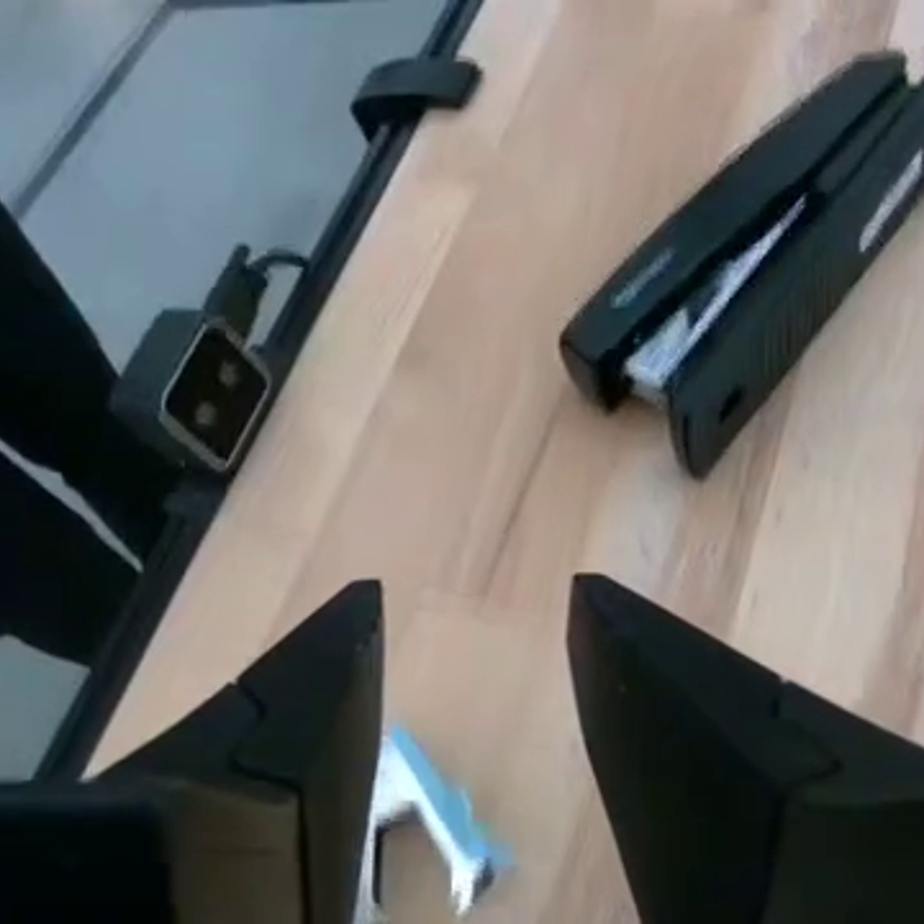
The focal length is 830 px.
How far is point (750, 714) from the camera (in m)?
0.067
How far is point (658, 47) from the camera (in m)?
0.355
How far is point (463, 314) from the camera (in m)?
0.323
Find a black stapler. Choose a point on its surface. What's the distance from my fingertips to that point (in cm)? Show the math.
Where the fingertips would meet: at (474, 608), depth ≈ 10.9 cm
Black stapler: at (689, 334), depth ≈ 25.3 cm
Ahead = object depth − fingertip depth = 25.3 − 10.9 = 14.4 cm
Right of the fingertips ≈ 8.0 cm
Down from the fingertips ≈ -5.9 cm
Total distance = √(ahead² + right² + down²) = √(14.4² + 8.0² + (-5.9)²) = 17.5 cm
